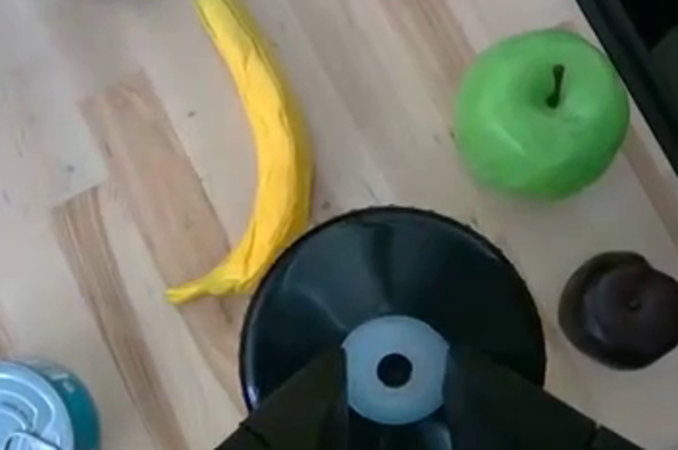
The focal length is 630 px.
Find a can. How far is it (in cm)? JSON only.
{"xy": [4, 431], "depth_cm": 31.0}
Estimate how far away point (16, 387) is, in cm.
31.2
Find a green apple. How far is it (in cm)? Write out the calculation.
Position in the image: (540, 129)
Edge pixels: (457, 95), (625, 128)
Size in pixels = √((625 − 457)² + (128 − 95)²) = 171 px
Physical size ≈ 7.6 cm
Distance = focal length × physical size ÷ size in pixels = 630 × 7.6 ÷ 171 = 28.0 cm
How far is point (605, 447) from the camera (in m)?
0.07
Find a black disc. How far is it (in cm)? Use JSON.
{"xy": [390, 262], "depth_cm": 13.1}
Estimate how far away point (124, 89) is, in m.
0.35
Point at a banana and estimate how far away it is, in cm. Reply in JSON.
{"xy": [274, 114], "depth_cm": 31.0}
